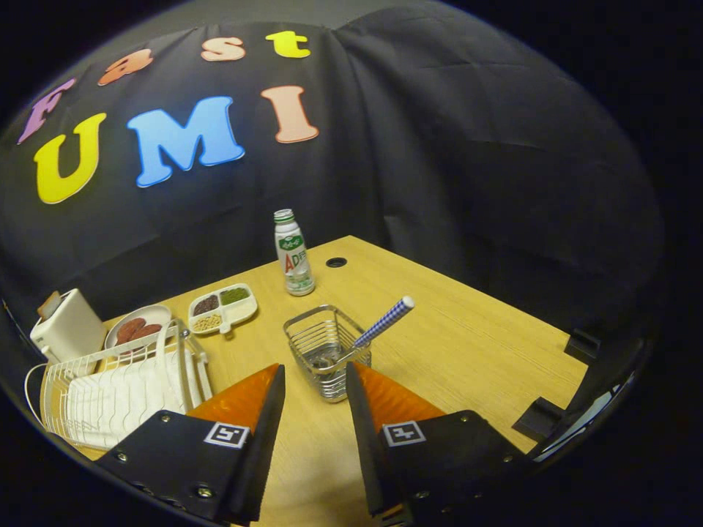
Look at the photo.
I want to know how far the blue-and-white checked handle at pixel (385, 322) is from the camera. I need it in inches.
Around 7.8 in.
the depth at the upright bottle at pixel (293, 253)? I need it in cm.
The depth is 42.9 cm.
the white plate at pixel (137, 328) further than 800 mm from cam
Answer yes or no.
No
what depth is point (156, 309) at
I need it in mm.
About 422 mm.
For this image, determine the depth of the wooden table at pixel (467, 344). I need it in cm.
Looks like 29.5 cm.
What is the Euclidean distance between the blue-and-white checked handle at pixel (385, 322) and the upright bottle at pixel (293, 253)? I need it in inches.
Best guess: 11.0 in.
